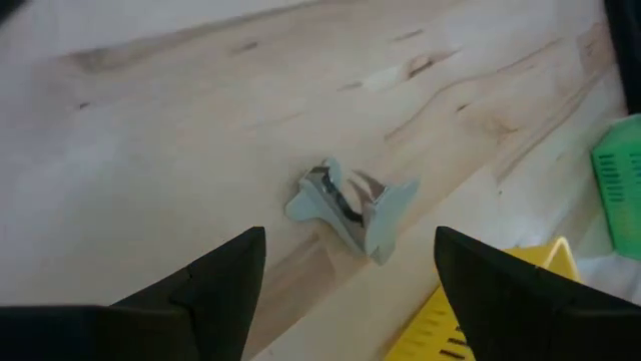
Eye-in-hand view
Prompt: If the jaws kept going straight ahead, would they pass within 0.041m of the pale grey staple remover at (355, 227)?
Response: yes

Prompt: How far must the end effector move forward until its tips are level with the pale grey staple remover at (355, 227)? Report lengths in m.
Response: around 0.048m

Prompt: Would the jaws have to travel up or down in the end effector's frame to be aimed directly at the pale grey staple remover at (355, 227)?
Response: down

